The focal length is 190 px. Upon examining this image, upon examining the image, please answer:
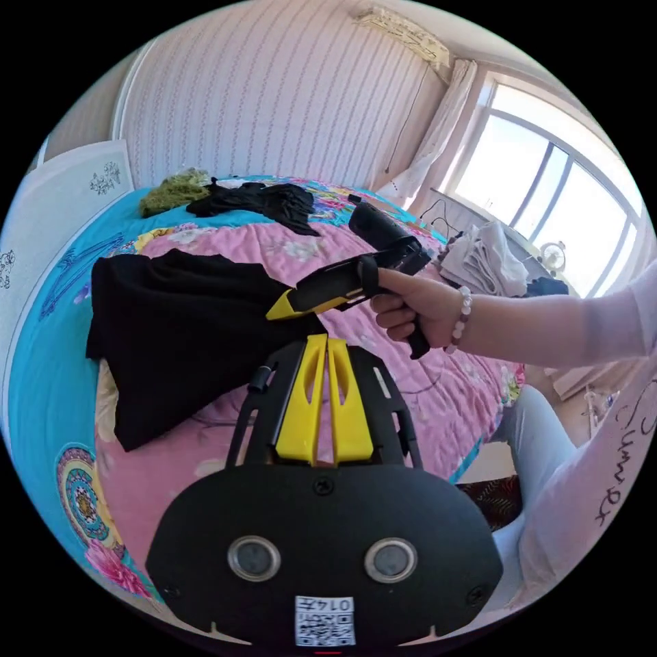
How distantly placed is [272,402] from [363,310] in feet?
1.10

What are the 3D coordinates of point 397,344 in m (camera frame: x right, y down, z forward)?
(0.124, 0.017, 0.349)

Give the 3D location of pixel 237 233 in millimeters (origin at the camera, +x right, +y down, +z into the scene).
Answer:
(-271, -292, 466)

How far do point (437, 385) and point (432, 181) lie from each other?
2153 millimetres

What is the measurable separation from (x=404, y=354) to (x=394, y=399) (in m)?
0.28

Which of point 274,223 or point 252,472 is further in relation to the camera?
point 274,223

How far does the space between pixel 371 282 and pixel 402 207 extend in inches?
83.38

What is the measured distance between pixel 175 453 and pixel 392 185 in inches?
86.67

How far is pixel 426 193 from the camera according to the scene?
154.2 cm

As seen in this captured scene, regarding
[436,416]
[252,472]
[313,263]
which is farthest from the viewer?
[313,263]

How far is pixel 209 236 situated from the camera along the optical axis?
1.349 feet

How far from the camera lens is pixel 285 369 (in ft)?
0.30

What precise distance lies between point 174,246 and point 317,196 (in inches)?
33.77

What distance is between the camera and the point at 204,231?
43.3 cm

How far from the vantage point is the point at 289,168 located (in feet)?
3.86

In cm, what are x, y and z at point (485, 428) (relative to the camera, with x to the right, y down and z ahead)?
(31.5, 19.1, 29.0)

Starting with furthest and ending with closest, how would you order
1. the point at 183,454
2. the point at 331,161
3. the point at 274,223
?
1. the point at 331,161
2. the point at 274,223
3. the point at 183,454

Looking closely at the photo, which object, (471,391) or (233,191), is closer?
(471,391)

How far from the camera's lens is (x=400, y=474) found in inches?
1.88

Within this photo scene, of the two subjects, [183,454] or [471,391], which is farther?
[471,391]

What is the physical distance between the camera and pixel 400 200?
5.300ft

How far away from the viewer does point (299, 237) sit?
20.21 inches

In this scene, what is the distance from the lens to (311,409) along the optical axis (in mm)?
74
